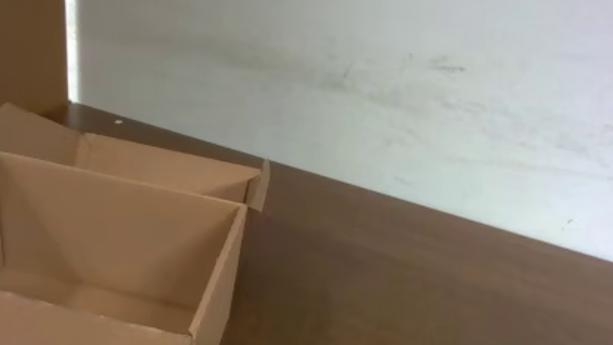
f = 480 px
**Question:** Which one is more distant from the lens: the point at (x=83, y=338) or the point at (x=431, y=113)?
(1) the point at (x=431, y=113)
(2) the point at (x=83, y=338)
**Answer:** 1

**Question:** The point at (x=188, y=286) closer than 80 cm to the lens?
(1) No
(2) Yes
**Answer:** 2

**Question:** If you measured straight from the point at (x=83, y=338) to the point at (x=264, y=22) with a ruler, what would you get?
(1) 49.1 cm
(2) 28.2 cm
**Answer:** 1

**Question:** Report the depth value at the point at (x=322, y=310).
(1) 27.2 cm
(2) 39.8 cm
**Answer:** 2

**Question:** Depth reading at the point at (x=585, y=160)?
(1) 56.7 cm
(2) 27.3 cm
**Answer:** 1

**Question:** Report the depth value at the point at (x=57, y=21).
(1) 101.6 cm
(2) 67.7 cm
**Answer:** 2

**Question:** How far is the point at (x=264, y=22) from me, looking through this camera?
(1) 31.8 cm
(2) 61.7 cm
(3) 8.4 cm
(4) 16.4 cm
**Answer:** 2

